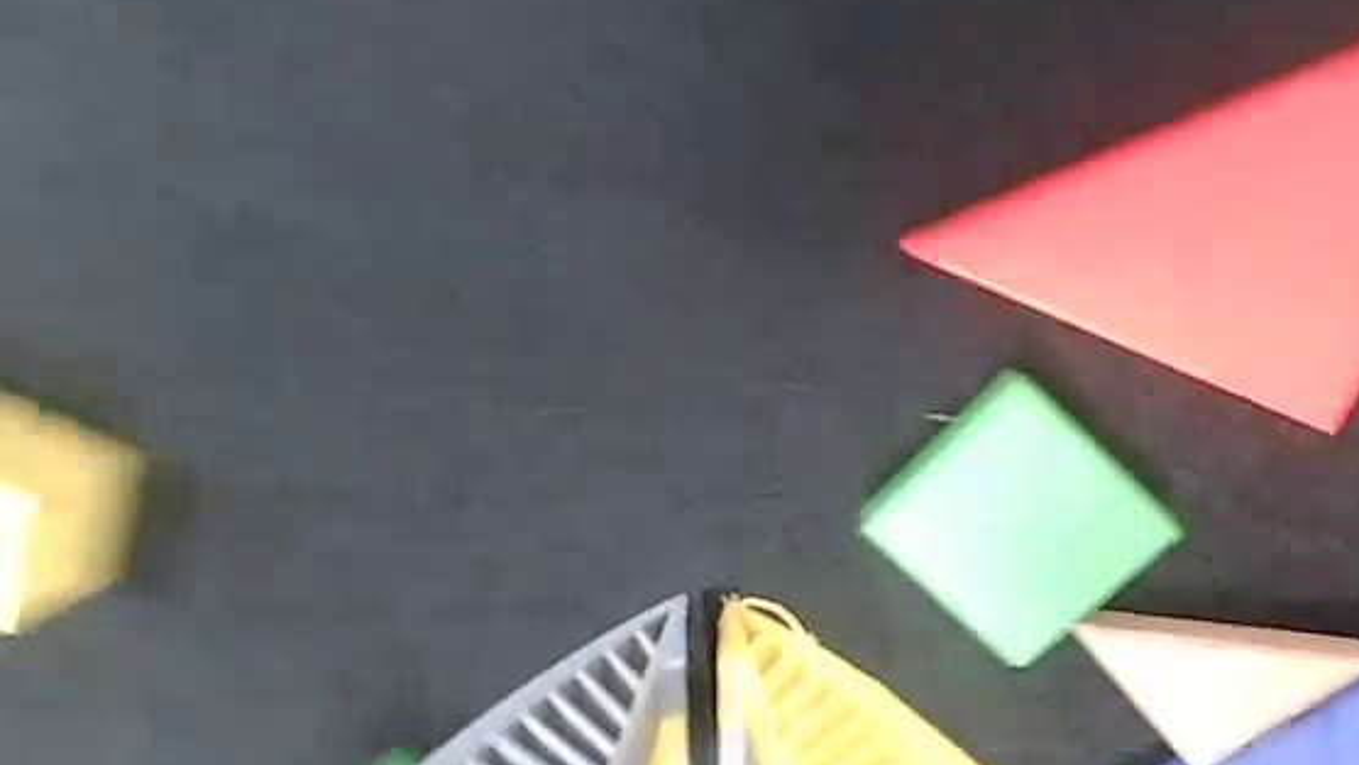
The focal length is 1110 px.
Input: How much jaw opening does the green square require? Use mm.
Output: around 38 mm
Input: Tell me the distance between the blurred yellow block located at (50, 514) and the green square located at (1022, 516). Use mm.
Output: around 154 mm
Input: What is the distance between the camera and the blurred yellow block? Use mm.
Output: around 178 mm
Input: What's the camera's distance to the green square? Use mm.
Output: around 170 mm
